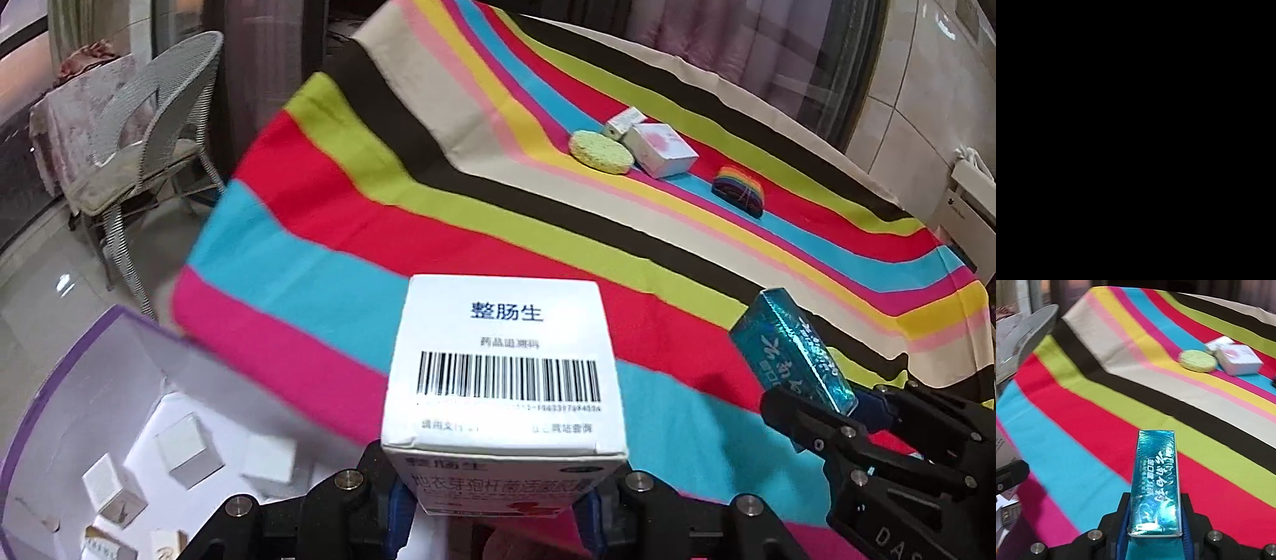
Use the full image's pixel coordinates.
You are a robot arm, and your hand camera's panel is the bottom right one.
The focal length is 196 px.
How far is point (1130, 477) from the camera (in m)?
0.186
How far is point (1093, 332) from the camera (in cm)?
31.9
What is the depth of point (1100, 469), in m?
0.191
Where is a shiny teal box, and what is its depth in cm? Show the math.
Position in the image: (1157, 481)
Endpoints: (1132, 484), (1179, 484)
Size in pixels = 1179 - 1132 = 47 px
Real size ≈ 2.6 cm
Distance from the camera = focal length × real size / size in pixels = 196 × 2.6 / 47 = 10.8 cm
